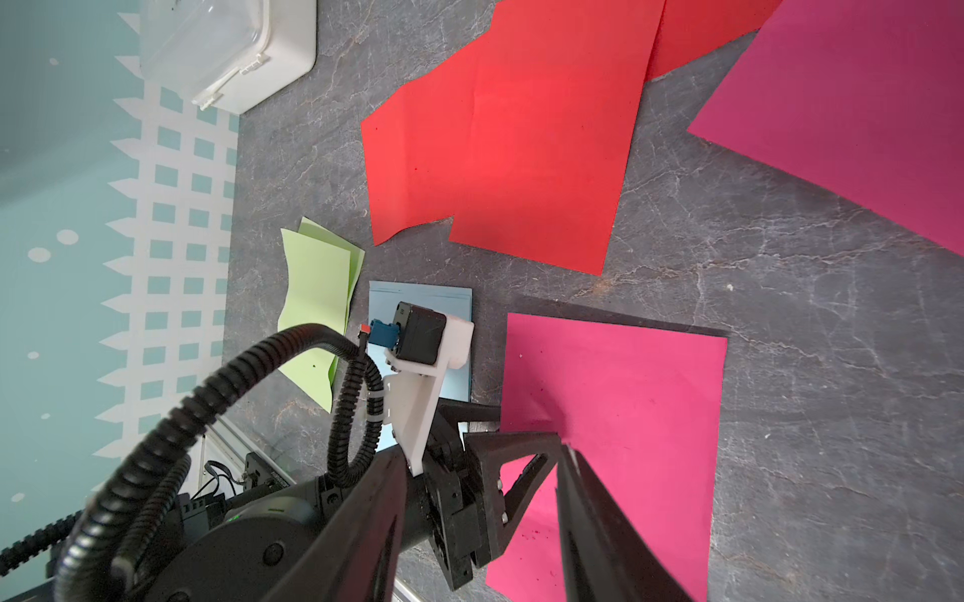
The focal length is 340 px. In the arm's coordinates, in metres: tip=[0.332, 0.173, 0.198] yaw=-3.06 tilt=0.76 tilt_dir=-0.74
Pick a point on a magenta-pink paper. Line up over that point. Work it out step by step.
Magenta-pink paper: at (624, 387)
Spot straight below the gripper: (613, 380)
Gap right in the image ~ 0.008 m
Gap up in the image ~ -0.004 m
Image right, in the arm's axes = (cos(yaw), sin(yaw)) = (cos(-3.06), sin(-3.06)) = (-0.997, -0.082)
Image up, in the arm's axes = (-sin(yaw), cos(yaw)) = (0.082, -0.997)
Move = gap right * image right + gap up * image up = 0.008 * (-0.997, -0.082) + (-0.004) * (0.082, -0.997) = (-0.008, 0.003) m
Goal = tip + move = (0.332, 0.173) + (-0.008, 0.003) = (0.324, 0.176) m
Length of the move = sqrt((-0.008)**2 + 0.003**2) = 0.009 m
Already lined up (within 0.02 m)? 0.009 < 0.02, so yes
